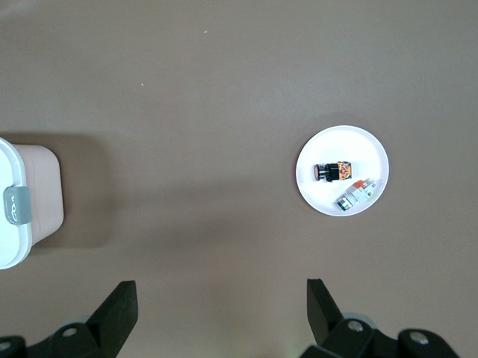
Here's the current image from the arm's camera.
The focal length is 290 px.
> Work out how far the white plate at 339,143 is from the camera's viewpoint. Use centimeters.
58
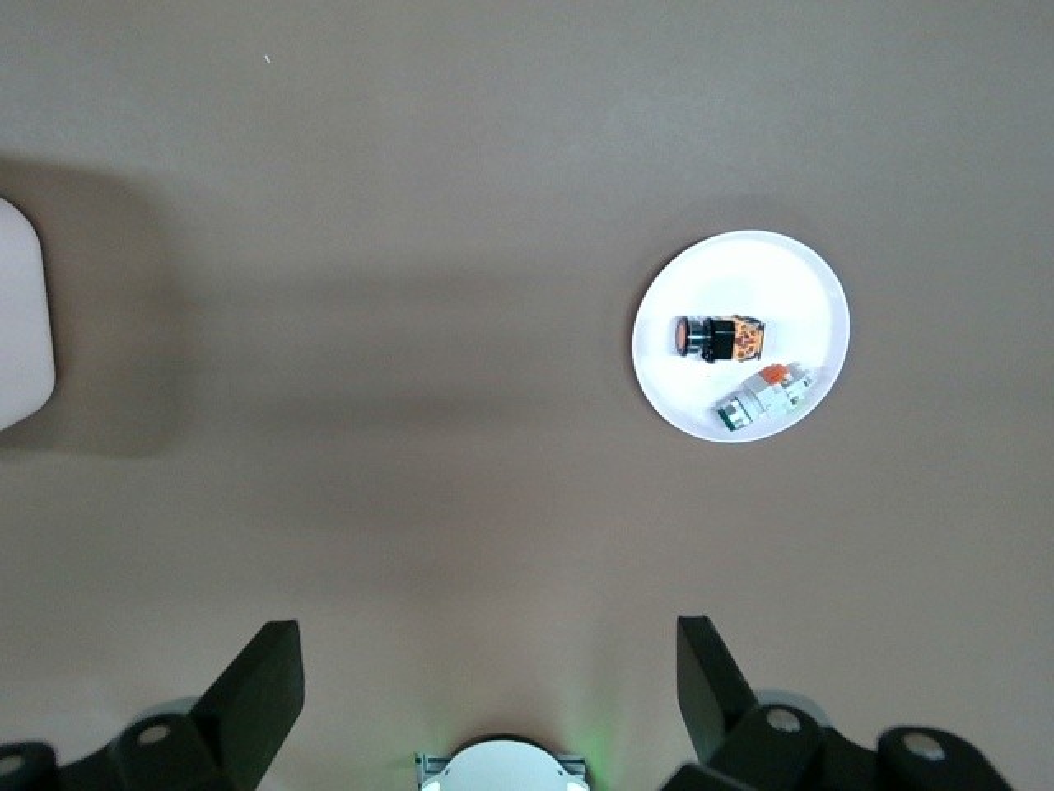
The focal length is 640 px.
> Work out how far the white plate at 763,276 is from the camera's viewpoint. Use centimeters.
54
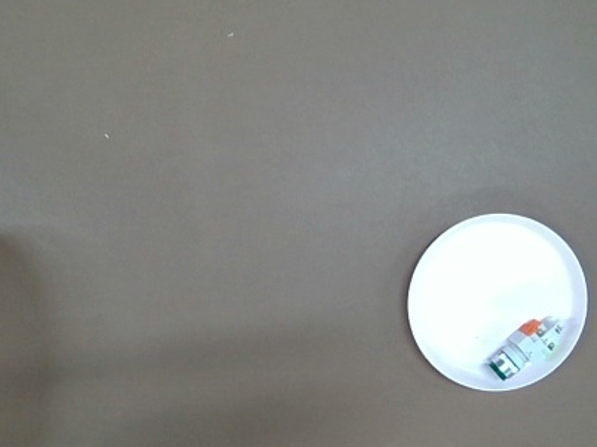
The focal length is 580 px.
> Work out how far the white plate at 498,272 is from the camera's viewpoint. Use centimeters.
60
